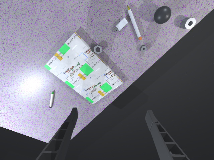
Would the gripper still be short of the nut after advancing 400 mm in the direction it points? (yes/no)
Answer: No.
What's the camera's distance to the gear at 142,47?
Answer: 344 mm.
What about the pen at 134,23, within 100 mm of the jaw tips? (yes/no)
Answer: No.
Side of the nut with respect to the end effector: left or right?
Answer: Left.
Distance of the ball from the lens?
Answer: 272 mm.
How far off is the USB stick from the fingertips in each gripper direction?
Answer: 32 mm to the right / 98 mm up / 251 mm forward.
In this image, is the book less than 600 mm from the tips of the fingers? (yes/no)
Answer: Yes.
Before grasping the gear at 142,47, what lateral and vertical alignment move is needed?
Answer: 108 mm to the right / 32 mm up.
